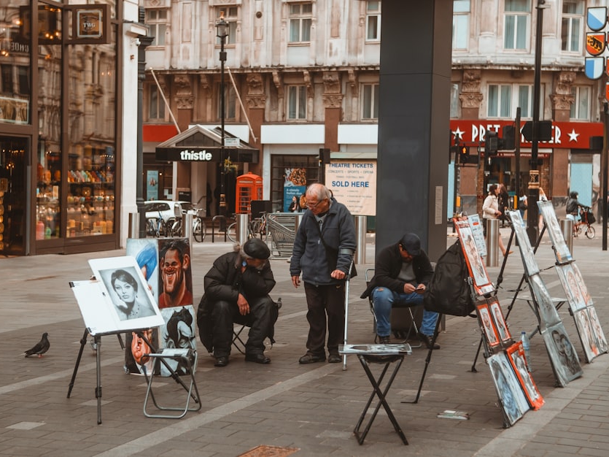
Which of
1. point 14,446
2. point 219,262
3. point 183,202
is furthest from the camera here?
point 183,202

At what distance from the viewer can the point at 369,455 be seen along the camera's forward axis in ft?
20.0

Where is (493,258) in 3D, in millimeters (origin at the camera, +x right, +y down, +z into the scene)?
(4073, 653, 20683)

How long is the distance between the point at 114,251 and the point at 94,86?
400 cm

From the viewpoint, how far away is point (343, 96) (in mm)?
41449

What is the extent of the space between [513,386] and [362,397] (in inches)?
50.8

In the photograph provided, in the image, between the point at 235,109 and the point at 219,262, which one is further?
the point at 235,109

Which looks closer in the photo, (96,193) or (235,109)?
(96,193)

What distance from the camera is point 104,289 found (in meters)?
7.33

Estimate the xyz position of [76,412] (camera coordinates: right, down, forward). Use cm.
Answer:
(-172, 138, 721)

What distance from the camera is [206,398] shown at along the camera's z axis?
25.2 ft

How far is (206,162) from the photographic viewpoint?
41723mm

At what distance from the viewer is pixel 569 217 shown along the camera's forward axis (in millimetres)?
27440

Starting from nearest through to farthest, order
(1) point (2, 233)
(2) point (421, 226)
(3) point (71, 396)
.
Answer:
(3) point (71, 396), (2) point (421, 226), (1) point (2, 233)

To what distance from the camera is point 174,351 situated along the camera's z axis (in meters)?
7.33

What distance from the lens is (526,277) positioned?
8568 mm

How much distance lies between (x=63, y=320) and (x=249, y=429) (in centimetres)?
592

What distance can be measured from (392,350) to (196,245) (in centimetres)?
2060

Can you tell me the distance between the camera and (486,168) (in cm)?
3573

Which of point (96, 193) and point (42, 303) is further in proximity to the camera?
point (96, 193)

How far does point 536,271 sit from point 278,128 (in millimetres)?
34113

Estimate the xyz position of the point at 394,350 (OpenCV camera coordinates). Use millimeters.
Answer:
(604, 817, 6449)

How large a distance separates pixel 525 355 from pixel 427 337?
2.01 m
